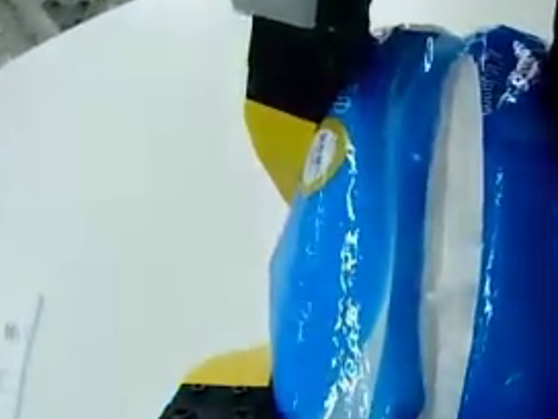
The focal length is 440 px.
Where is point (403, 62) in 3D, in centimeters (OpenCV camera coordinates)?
(3.1, -3.7, 10.3)

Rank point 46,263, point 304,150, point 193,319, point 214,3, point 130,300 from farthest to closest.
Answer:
point 214,3, point 46,263, point 130,300, point 193,319, point 304,150

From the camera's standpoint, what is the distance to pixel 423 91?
0.10 metres

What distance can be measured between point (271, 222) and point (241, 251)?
0.079 ft

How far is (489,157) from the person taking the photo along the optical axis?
0.09m

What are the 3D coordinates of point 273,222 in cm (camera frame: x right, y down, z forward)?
(-0.3, 0.7, 24.7)

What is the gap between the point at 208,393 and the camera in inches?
3.45

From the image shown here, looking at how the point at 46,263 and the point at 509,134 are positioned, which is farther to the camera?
the point at 46,263

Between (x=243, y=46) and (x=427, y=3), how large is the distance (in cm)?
16.2

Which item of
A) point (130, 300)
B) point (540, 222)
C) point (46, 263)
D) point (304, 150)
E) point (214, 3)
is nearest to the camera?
point (540, 222)

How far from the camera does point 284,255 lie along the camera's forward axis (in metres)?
0.10

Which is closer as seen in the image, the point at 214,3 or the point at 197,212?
the point at 197,212

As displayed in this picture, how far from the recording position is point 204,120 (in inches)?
12.91

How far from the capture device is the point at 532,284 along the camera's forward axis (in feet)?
0.23

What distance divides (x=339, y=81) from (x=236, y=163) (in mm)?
193

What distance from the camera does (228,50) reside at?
0.37m

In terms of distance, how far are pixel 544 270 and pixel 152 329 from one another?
0.730 feet

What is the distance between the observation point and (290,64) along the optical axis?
9.6 centimetres

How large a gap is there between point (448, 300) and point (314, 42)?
61mm

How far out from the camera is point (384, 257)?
81 millimetres

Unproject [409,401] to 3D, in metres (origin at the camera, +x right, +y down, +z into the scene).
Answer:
(0.020, 0.034, 0.068)

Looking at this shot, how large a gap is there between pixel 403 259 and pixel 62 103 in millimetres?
512

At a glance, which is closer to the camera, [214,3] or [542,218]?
[542,218]
